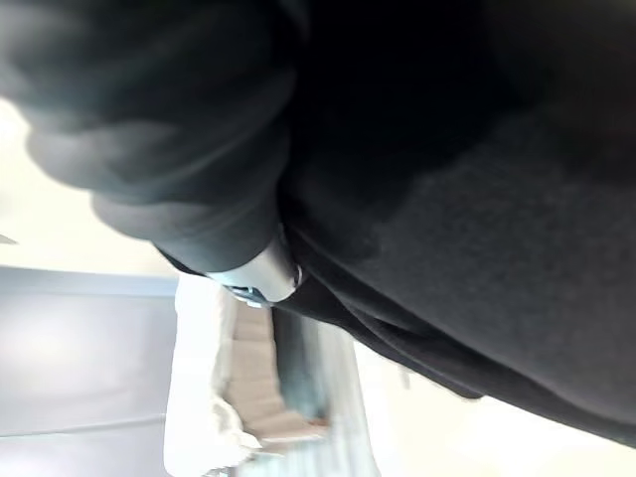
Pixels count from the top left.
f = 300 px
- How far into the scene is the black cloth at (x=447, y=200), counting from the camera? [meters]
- 0.081 meters.
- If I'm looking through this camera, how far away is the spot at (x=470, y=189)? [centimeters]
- 8.0 centimeters.
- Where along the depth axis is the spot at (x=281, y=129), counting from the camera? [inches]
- 3.3 inches.
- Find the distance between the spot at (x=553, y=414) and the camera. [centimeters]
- 10.8 centimeters.
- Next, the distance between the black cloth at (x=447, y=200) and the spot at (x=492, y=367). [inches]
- 2.7 inches.
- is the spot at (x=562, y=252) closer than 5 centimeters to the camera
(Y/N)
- N.
